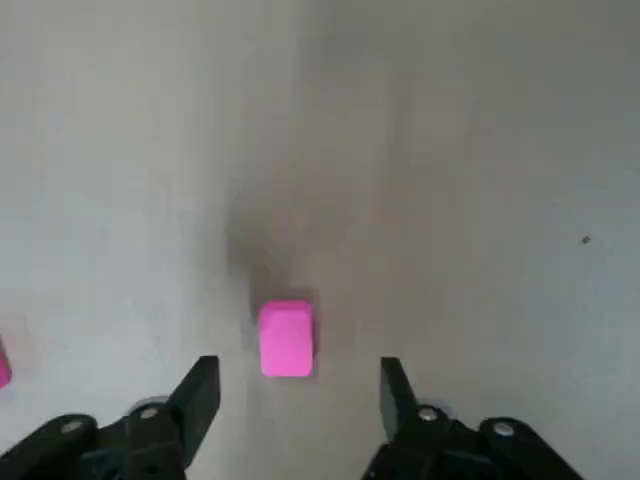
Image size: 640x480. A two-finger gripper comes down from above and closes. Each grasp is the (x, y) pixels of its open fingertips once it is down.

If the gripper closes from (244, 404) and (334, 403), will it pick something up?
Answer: No

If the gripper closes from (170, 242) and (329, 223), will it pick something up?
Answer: No

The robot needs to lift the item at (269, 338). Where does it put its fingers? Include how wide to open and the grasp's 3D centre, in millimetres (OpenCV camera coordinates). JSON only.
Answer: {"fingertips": [[240, 331], [335, 333]], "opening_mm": 45, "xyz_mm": [-16, 41, 182]}

